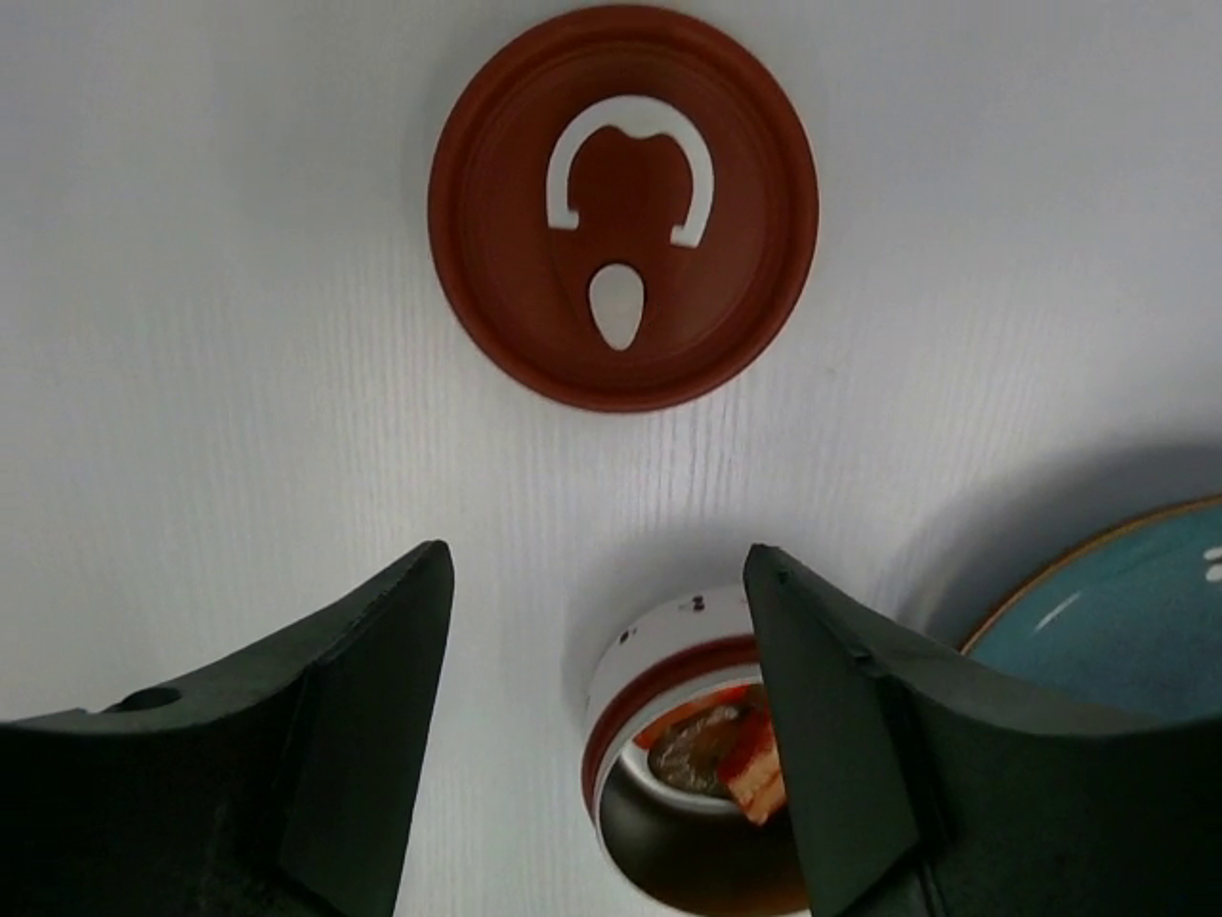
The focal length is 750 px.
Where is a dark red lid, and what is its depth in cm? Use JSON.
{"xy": [621, 182], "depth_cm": 20.9}
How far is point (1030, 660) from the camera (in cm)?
28.1
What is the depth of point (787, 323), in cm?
24.1
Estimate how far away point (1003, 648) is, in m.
0.269
